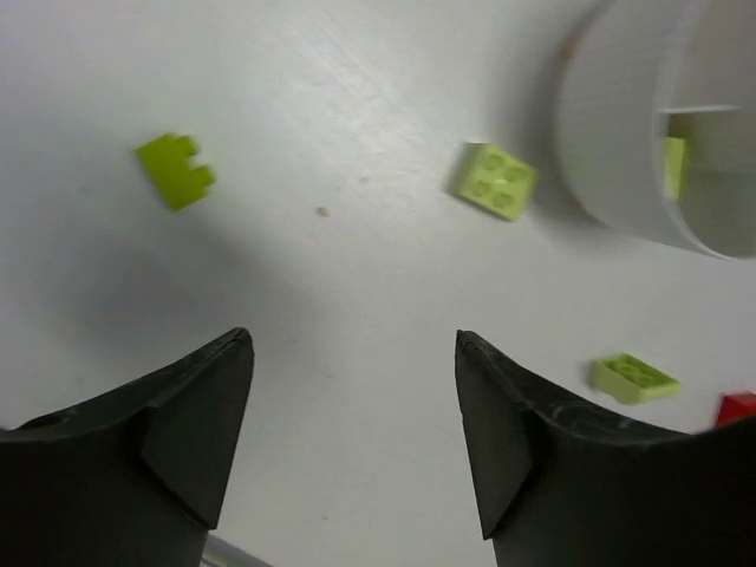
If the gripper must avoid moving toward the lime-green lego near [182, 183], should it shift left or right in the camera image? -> right
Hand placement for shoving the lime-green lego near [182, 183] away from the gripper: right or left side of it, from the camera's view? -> right
